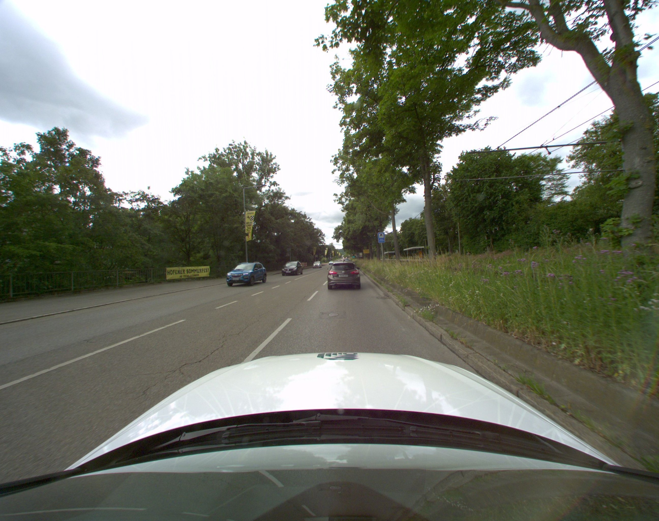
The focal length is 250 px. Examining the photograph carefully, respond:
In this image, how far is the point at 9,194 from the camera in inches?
495

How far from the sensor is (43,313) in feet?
24.7

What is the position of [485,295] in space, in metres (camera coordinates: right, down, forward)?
(2.48, 0.59, 4.04)

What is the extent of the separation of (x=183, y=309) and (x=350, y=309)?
5417mm

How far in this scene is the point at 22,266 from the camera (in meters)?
10.9

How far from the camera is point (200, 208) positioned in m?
26.3

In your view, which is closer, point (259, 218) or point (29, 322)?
point (29, 322)

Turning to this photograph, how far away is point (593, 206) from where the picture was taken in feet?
58.3

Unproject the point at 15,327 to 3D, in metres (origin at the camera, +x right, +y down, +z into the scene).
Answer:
(-7.77, 1.65, 6.02)

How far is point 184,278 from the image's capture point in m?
20.4

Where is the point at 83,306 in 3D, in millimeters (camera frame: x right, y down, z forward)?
(-8903, 1669, 8744)

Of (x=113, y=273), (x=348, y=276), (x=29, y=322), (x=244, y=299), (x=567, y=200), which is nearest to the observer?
(x=29, y=322)

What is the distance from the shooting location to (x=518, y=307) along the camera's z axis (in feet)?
11.8

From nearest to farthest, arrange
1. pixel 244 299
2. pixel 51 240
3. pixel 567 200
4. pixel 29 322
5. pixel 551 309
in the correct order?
pixel 551 309 → pixel 29 322 → pixel 244 299 → pixel 51 240 → pixel 567 200

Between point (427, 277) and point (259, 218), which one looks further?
point (259, 218)

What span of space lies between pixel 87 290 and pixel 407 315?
17499 mm

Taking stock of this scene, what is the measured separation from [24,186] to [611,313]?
69.9ft

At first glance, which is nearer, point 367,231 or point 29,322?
point 29,322

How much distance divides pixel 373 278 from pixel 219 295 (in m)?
9.95

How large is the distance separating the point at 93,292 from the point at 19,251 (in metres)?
3.65

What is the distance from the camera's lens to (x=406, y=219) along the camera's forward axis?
70982mm

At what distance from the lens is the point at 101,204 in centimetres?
1727

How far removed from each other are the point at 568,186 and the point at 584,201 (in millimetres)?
8798
